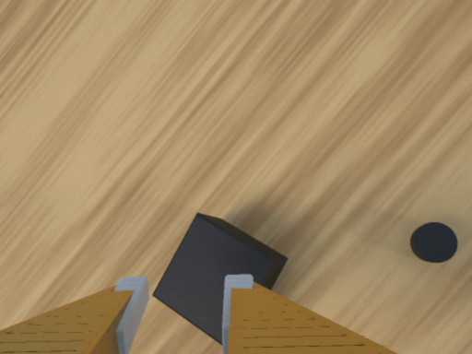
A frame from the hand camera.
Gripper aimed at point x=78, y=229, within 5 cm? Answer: No.
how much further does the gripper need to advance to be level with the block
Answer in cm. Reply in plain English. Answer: The approach depth from the fingertips to the block is about 3.3 cm.
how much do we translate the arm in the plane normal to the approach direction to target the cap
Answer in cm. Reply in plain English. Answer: You point straight at the cap after moving 8.8 cm right and 0.2 cm up.
